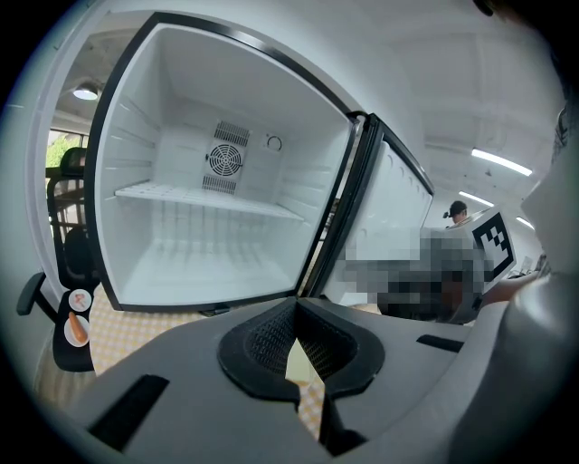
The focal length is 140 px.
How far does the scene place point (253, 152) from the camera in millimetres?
347

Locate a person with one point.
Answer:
(459, 213)

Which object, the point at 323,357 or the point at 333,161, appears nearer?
the point at 323,357

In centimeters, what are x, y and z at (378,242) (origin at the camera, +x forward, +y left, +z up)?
(33.6, -23.1, -2.6)

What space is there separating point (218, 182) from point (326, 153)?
281 mm

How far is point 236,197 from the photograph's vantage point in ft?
1.225

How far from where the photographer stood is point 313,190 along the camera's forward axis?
0.996 ft

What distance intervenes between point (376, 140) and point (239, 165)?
0.334 metres

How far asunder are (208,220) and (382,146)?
0.463 m

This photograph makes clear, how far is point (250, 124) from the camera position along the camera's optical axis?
0.307 m

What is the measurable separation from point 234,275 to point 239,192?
228 mm

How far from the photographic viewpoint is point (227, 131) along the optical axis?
0.287 meters

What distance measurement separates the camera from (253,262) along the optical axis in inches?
15.19

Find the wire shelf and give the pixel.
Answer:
[208, 199]

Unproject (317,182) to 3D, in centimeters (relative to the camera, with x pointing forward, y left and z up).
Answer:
(29.6, -5.4, 11.3)

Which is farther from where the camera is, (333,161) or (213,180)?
(213,180)

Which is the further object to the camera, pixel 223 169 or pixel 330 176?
pixel 223 169

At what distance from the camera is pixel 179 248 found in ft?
1.013

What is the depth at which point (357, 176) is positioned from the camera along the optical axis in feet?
0.770
